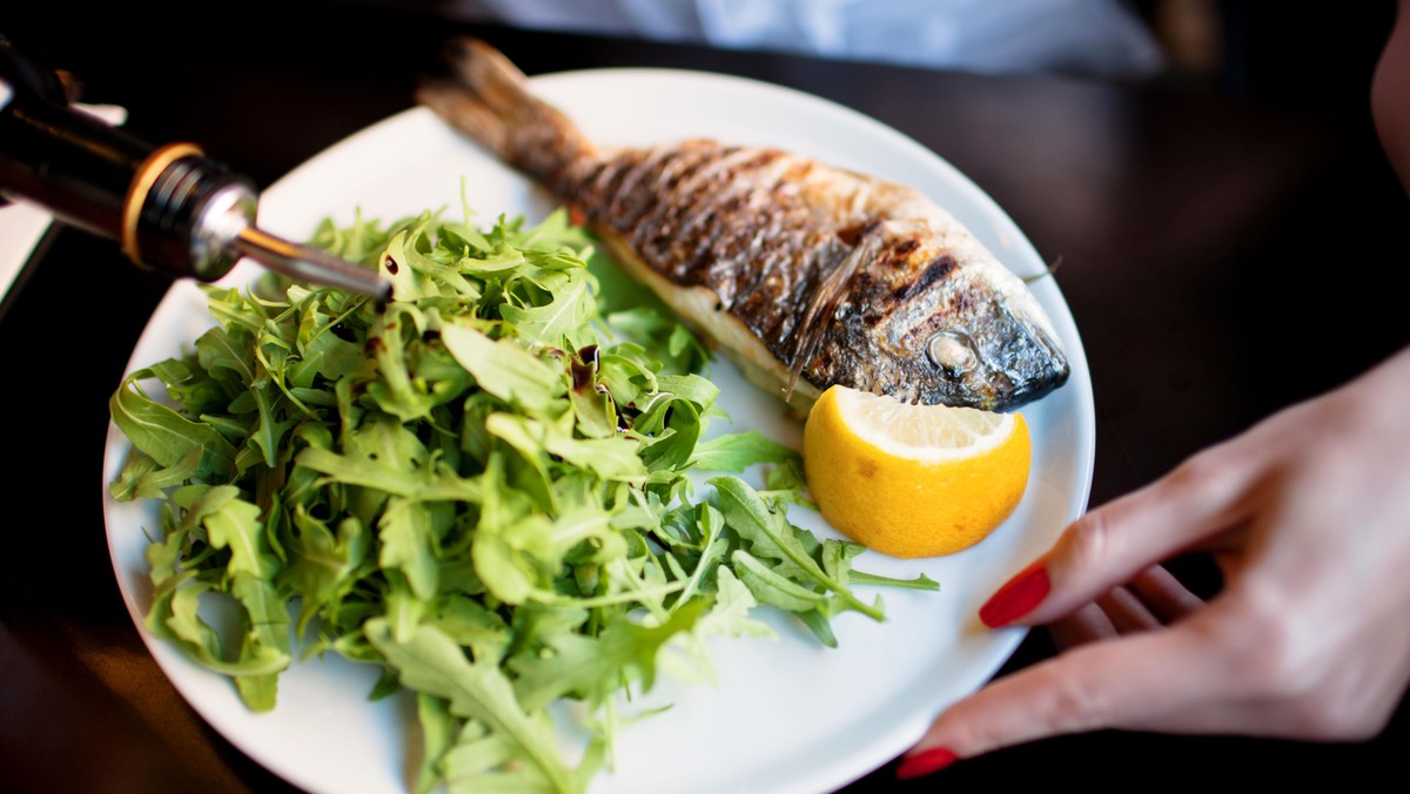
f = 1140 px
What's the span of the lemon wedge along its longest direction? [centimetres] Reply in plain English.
It's 6.2 cm long.
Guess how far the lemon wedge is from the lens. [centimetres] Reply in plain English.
Depth: 30.7 cm.
